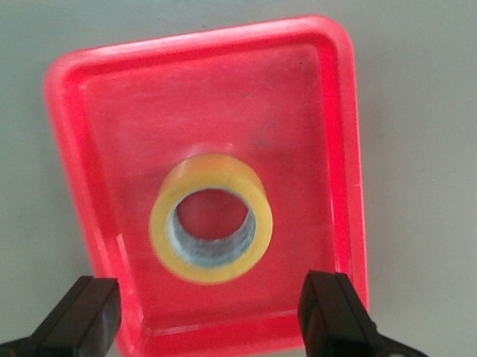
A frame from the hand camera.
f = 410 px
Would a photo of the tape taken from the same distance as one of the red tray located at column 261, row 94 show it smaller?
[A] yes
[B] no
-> A
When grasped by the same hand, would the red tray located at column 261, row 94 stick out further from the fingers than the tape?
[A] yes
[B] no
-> A
